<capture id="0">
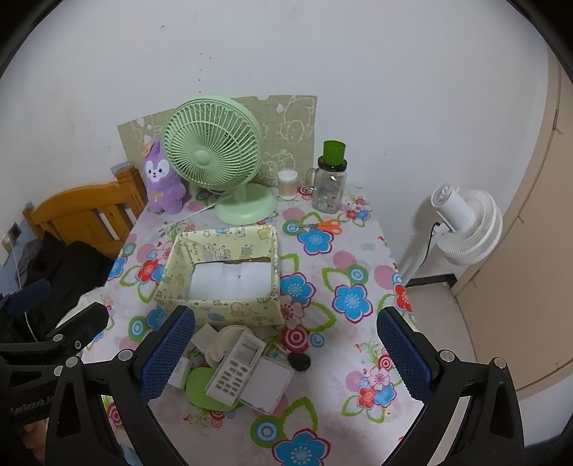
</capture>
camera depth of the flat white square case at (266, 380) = 11.3 inches
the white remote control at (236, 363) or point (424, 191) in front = the white remote control at (236, 363)
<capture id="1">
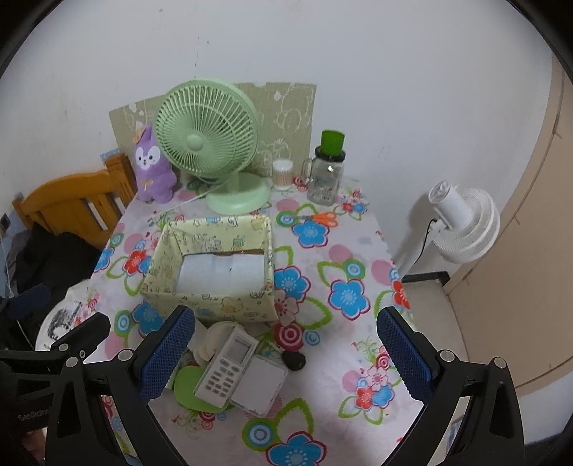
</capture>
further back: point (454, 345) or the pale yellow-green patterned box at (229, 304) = point (454, 345)
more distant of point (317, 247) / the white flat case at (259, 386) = point (317, 247)
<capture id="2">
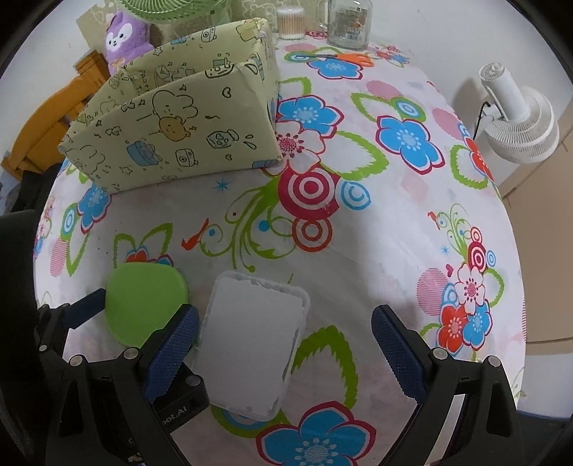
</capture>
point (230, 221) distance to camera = 6.7 inches
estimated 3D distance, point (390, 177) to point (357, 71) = 8.2 inches
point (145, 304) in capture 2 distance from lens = 5.8 inches
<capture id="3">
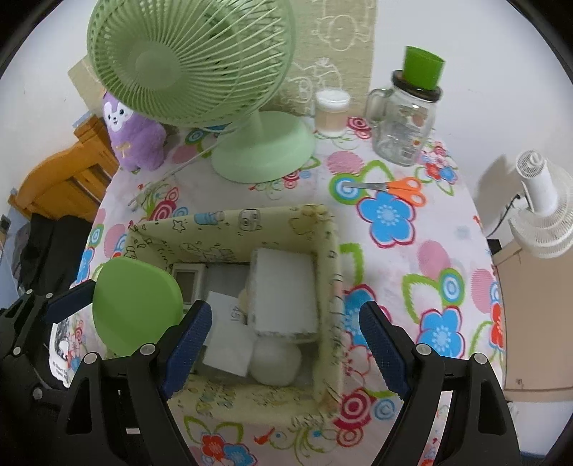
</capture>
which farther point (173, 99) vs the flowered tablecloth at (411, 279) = the flowered tablecloth at (411, 279)
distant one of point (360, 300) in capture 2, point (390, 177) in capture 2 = point (390, 177) in capture 2
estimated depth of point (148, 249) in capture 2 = 6.7 inches
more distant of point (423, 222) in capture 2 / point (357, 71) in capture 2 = point (357, 71) in capture 2
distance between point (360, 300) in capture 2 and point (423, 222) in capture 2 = 3.4 inches
